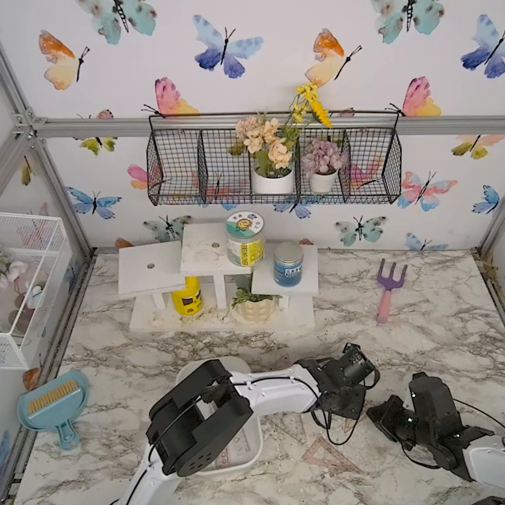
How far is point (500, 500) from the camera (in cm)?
67.0
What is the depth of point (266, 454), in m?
0.873
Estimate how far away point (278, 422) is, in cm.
91.0
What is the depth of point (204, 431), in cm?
51.3
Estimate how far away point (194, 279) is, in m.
0.994
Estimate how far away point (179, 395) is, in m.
0.549
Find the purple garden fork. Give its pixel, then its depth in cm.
(390, 283), 116.4 cm
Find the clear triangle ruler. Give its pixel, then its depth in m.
(293, 423), 0.908 m
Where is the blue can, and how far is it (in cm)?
(288, 256), 89.8 cm
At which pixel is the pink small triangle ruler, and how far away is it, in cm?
(344, 463), 85.6 cm
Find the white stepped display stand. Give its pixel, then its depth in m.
(189, 281), 0.979 m
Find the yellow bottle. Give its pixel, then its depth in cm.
(189, 301), 101.4 cm
